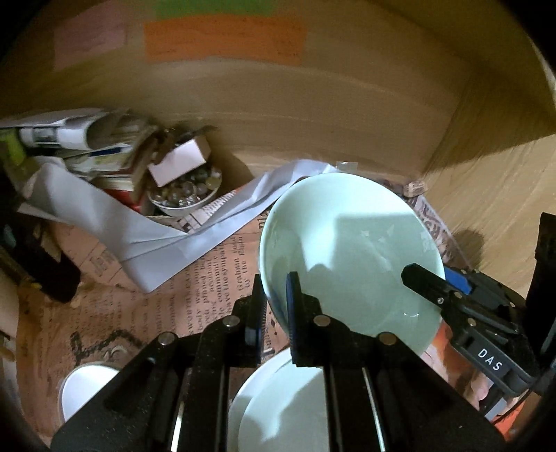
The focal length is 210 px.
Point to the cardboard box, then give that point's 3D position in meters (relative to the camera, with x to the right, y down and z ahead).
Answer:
(313, 104), at (0.051, -0.172, 0.269)

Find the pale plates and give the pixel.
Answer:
(278, 410)

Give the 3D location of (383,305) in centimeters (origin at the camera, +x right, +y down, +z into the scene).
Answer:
(8.9, 6.8, 15.4)

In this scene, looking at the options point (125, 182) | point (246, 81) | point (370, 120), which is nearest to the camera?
point (125, 182)

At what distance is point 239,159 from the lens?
12.87 inches

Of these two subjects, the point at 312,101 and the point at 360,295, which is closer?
the point at 360,295

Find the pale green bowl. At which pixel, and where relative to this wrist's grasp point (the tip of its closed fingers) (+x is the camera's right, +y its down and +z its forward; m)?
(351, 250), offset (0.063, -0.012, 0.045)

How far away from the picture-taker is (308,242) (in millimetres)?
167

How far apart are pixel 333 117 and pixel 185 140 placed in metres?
0.21

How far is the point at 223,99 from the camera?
248 mm

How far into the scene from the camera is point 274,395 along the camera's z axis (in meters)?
0.14

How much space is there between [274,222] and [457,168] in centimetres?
38.5

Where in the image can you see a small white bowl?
(87,389)

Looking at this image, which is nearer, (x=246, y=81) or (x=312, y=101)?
(x=246, y=81)

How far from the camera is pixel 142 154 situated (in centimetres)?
21.0

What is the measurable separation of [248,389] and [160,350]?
0.12m

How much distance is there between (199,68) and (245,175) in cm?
19.0

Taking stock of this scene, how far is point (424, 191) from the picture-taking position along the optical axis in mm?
375

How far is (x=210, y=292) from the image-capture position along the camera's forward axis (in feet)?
0.72

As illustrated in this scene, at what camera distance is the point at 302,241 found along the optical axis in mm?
165

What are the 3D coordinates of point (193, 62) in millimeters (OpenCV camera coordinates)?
(-106, -205, 196)
